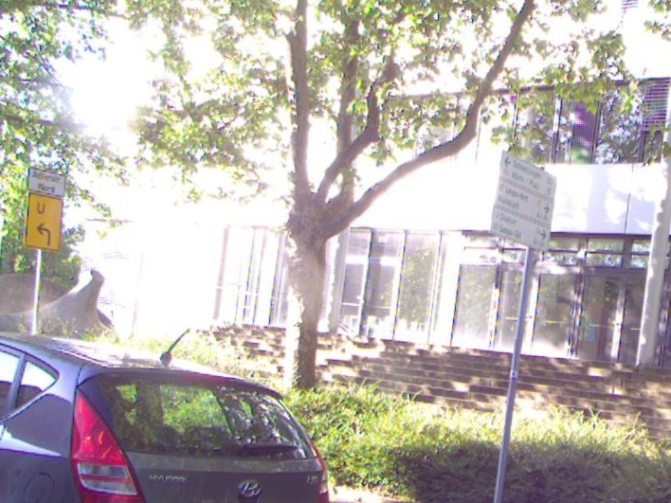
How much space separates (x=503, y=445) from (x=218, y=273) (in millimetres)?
23798

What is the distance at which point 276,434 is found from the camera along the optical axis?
16.5 ft

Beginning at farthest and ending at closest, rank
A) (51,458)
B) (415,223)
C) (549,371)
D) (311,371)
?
(415,223) > (549,371) > (311,371) > (51,458)

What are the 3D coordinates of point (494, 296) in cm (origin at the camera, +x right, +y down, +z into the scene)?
(451, 120, 2642)

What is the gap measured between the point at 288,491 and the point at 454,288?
2239 cm

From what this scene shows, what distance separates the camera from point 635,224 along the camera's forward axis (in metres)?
22.3

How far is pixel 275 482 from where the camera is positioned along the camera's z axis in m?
4.56

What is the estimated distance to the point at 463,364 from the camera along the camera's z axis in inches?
761

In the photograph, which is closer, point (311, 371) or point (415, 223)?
point (311, 371)

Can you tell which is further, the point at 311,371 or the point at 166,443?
the point at 311,371

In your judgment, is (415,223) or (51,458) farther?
(415,223)

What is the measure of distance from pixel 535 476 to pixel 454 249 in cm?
1805

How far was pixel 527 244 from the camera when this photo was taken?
29.5 feet

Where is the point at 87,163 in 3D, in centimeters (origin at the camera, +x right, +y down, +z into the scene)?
(-520, -175, 2184)

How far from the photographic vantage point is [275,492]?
15.0 ft

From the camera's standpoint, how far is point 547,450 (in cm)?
963

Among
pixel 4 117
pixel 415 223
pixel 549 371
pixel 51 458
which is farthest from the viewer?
pixel 415 223

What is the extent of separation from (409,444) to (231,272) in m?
22.7

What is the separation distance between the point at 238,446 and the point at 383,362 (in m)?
15.9

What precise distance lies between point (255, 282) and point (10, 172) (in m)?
9.88

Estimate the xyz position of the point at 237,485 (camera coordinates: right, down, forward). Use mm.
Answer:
(-451, 1045, 4395)

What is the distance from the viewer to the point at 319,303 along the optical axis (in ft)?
39.8

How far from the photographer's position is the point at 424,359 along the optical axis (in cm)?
1999
